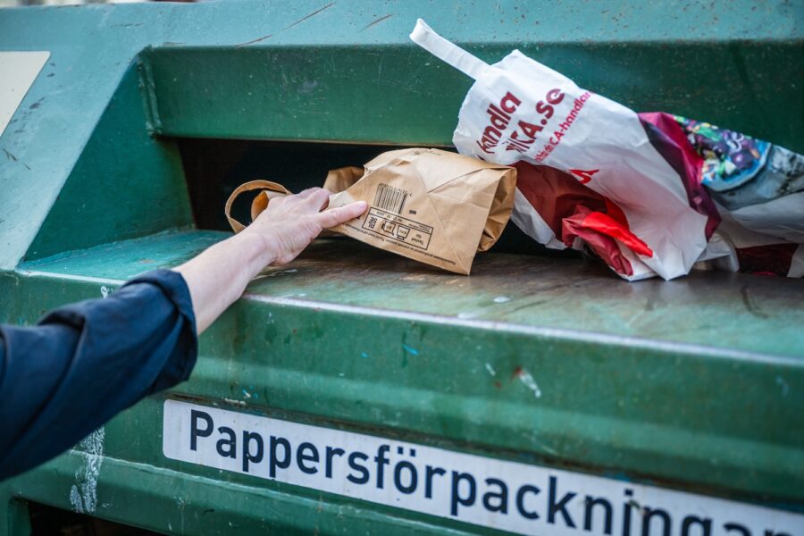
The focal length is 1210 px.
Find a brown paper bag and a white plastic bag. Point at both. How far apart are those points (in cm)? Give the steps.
Brown paper bag: pixel (416, 203), depth ≈ 148.6 cm
White plastic bag: pixel (579, 151), depth ≈ 144.5 cm
Offset across the image ≈ 20.3 cm
Depth offset = 148.6 − 144.5 = 4.1 cm
Total distance = √(offset across the image² + depth offset²) = √(20.3² + 4.1²) = 20.7 cm
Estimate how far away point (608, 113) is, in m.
1.418
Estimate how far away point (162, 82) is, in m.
1.752
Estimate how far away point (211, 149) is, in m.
1.838
